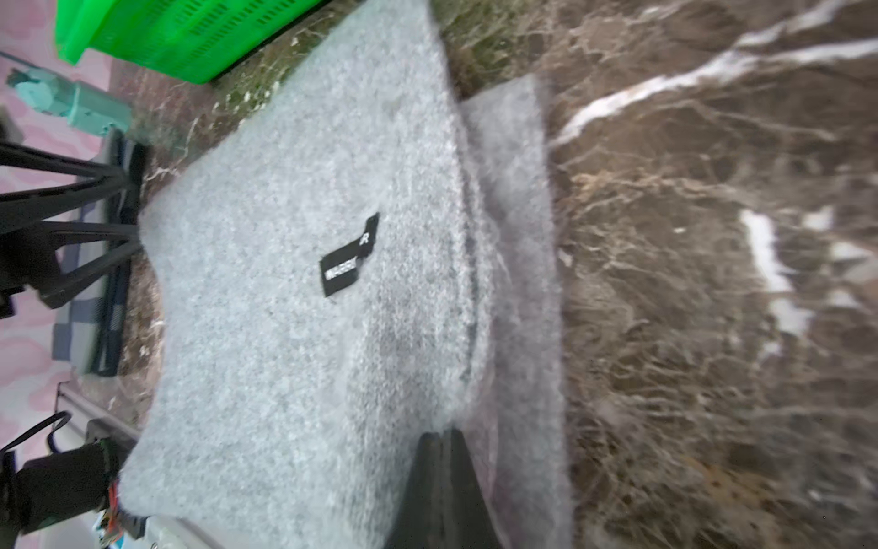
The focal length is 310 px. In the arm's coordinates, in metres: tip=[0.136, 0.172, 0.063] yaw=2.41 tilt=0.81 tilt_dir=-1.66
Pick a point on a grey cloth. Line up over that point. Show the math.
Grey cloth: pixel (306, 385)
Where the gripper would land: (501, 411)
Gap right in the picture ≈ -0.075 m
Gap up in the picture ≈ 0.010 m
Picture right, in the arm's axes = (cos(yaw), sin(yaw)) = (cos(2.41), sin(2.41)) = (-0.744, 0.668)
Picture up, in the arm's axes = (-sin(yaw), cos(yaw)) = (-0.668, -0.744)
Move = gap right * picture right + gap up * picture up = -0.075 * (-0.744, 0.668) + 0.010 * (-0.668, -0.744) = (0.049, -0.058) m
Goal = tip + move = (0.136, 0.172) + (0.049, -0.058) = (0.185, 0.114) m
Distance to move = sqrt(0.049^2 + (-0.058)^2) = 0.076 m
Lined up before the move (within 0.02 m)? 0.076 >= 0.02, so no
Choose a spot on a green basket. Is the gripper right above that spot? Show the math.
Green basket: pixel (184, 39)
Where the gripper would land: (501, 411)
Gap right in the picture ≈ -0.241 m
Gap up in the picture ≈ 0.253 m
Picture right, in the arm's axes = (cos(yaw), sin(yaw)) = (cos(2.41), sin(2.41)) = (-0.744, 0.668)
Picture up, in the arm's axes = (-sin(yaw), cos(yaw)) = (-0.668, -0.744)
Move = gap right * picture right + gap up * picture up = -0.241 * (-0.744, 0.668) + 0.253 * (-0.668, -0.744) = (0.010, -0.349) m
Goal = tip + move = (0.136, 0.172) + (0.010, -0.349) = (0.146, -0.177) m
Distance to move = sqrt(0.010^2 + (-0.349)^2) = 0.349 m
Lined up (within 0.02 m)? 0.349 >= 0.02, so no
